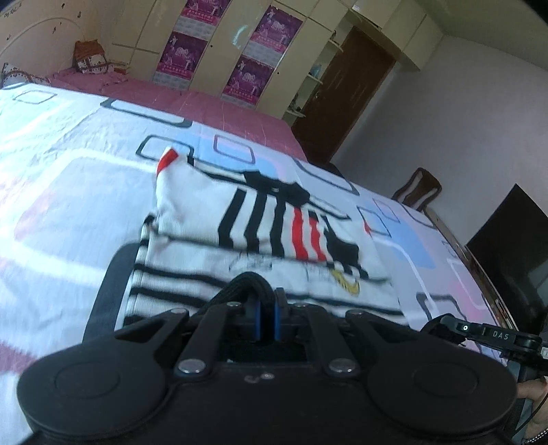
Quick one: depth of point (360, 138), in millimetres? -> 3304 mm
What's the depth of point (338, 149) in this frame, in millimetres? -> 3590 mm
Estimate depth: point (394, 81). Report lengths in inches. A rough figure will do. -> 109 in
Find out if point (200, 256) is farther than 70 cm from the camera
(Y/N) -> N
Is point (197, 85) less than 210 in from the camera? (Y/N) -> Y
